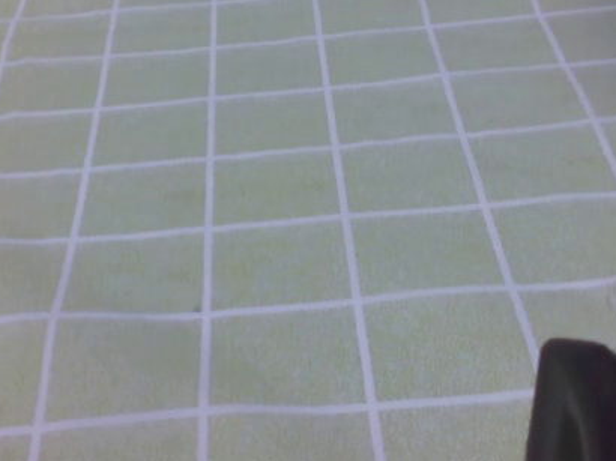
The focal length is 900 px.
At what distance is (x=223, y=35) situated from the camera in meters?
0.410

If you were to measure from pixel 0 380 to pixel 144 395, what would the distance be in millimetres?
46

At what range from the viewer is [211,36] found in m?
0.411

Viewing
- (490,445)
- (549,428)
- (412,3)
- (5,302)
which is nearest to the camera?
(549,428)

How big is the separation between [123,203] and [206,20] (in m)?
0.129

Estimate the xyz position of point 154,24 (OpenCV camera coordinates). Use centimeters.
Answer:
(-7.2, -9.7, 42.2)

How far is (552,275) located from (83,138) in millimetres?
188

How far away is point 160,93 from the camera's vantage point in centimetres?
38.0

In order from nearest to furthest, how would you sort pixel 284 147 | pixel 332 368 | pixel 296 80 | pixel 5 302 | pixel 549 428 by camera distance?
pixel 549 428, pixel 332 368, pixel 5 302, pixel 284 147, pixel 296 80

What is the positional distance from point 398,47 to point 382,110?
4.5 cm

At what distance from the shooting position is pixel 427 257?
0.299 m

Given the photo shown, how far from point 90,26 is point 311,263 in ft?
0.642

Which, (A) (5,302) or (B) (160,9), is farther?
(B) (160,9)

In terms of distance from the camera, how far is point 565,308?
27.9 centimetres

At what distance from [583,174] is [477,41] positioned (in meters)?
0.094

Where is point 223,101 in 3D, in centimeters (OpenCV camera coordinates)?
(-3.5, -5.4, 37.2)

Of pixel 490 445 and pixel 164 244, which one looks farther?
pixel 164 244

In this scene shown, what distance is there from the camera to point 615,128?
340mm

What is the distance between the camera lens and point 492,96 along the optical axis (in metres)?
0.359

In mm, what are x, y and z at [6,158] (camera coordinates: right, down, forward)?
(-120, -29, 356)

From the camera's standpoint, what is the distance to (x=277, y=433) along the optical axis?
0.253 meters

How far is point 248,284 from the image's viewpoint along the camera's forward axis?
0.970 feet

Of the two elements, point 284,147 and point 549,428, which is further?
point 284,147
